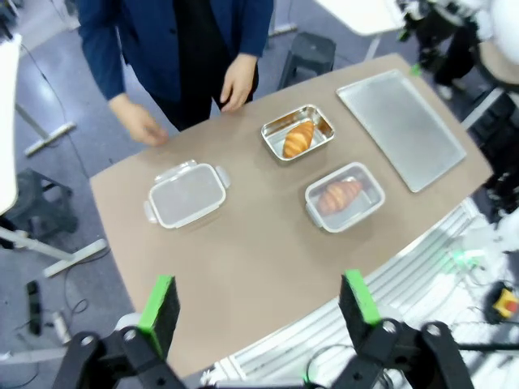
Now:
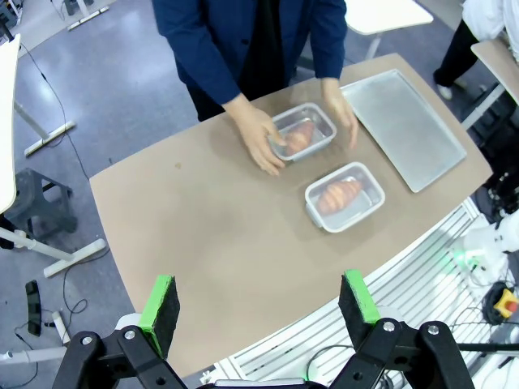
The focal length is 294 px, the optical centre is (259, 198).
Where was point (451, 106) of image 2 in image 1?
[450, 106]
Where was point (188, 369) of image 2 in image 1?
[189, 369]
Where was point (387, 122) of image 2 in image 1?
[386, 123]
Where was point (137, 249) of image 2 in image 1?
[138, 249]
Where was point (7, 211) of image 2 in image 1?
[8, 212]
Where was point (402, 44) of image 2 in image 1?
[402, 45]
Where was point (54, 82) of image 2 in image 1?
[55, 82]
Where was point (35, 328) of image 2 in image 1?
[35, 328]
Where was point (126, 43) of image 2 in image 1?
hidden
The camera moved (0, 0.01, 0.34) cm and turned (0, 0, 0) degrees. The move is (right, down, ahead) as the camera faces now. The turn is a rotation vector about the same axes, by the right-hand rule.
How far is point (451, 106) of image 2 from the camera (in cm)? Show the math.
In image 1: (450, 106)
Lens distortion: too large to triangulate
Depth by eye ≈ 206.0 cm
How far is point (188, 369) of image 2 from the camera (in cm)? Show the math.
In image 1: (189, 369)
Lens distortion: too large to triangulate
Depth by eye ≈ 59.5 cm
